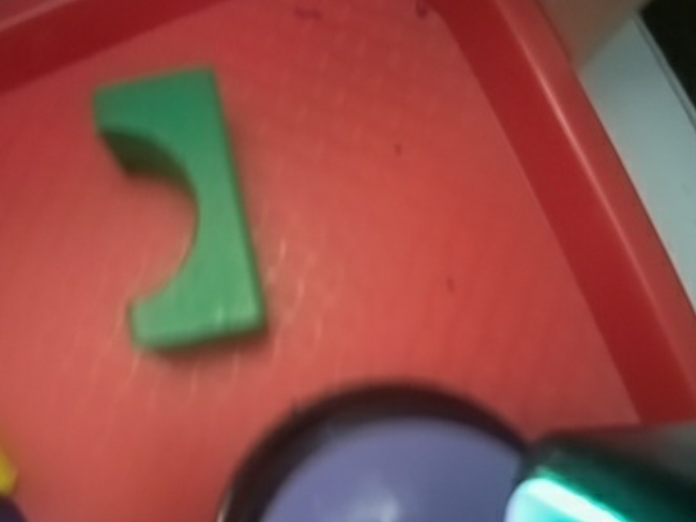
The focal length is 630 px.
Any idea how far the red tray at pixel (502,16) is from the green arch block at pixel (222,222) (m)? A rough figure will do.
0.10
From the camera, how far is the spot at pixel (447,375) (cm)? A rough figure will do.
16
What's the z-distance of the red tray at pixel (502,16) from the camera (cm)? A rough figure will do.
17
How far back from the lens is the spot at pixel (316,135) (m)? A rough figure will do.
0.17
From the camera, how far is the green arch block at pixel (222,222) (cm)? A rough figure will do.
13
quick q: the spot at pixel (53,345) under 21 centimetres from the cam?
yes
